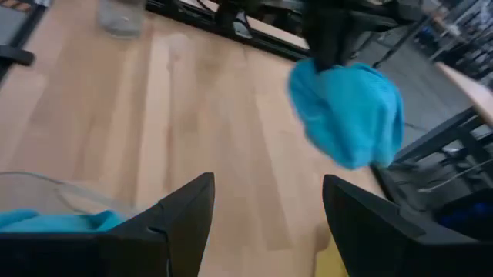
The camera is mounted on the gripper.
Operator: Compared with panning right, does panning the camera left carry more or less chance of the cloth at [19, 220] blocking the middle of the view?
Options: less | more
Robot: more
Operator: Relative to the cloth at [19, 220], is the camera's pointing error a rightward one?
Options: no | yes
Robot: yes
